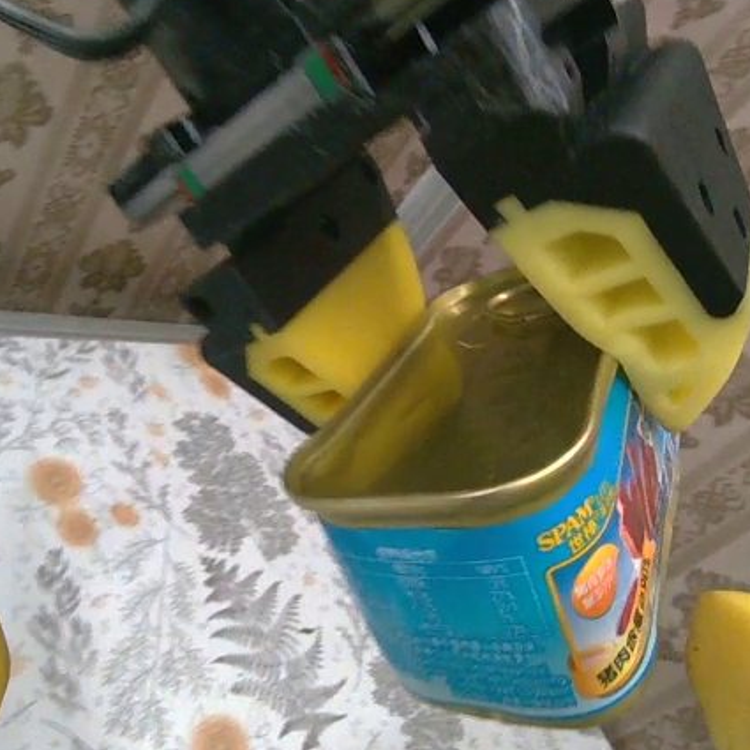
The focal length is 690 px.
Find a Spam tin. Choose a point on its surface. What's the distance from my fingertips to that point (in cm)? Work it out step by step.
Where the fingertips would meet: at (347, 630), depth ≈ 9.3 cm
Spam tin: at (487, 491), depth ≈ 9.6 cm
Ahead = object depth - fingertip depth = 9.6 - 9.3 = 0.3 cm
Right of the fingertips ≈ 2.0 cm
Down from the fingertips ≈ -1.8 cm
Total distance = √(ahead² + right² + down²) = √(0.3² + 2.0² + (-1.8)²) = 2.7 cm
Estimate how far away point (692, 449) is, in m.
0.619
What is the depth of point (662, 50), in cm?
11.8
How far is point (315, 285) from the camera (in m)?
0.141
